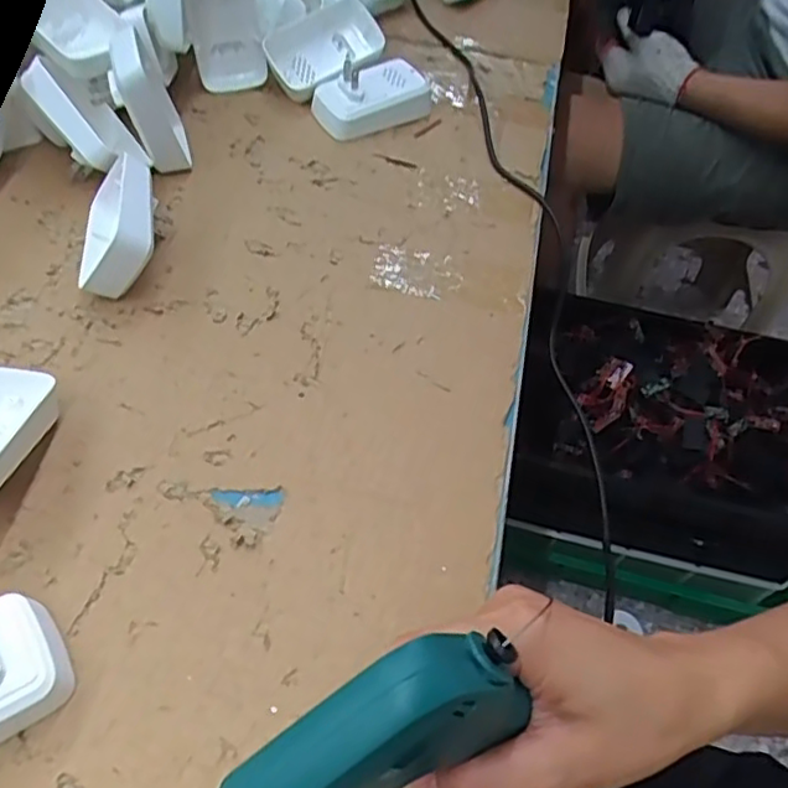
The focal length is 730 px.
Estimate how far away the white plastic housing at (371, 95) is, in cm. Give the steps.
Edge pixels: (313, 116), (428, 81)
Physical span ≈ 9.8 cm
Apparent span = √((428 - 313)² + (116 - 81)²) = 120 px
Distance = focal length · physical span / apparent span = 730 · 9.8 / 120 = 59.6 cm
